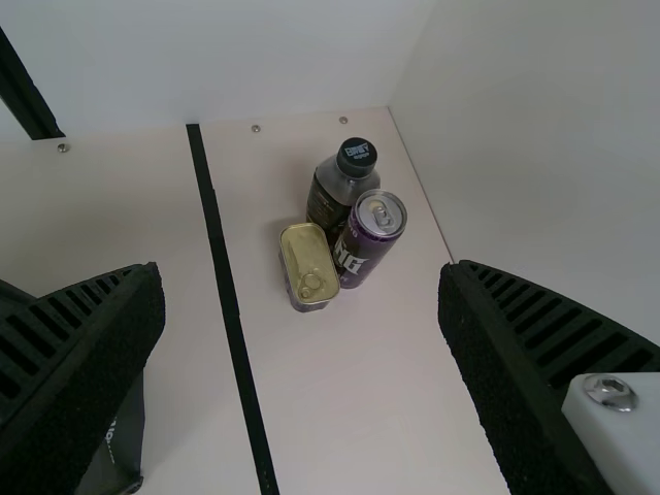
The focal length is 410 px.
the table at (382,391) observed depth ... 18.8 inches.
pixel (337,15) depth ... 19.4 inches.
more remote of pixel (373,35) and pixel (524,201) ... Pixel (373,35).
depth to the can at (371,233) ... 15.6 inches.
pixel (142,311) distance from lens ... 3.8 inches.
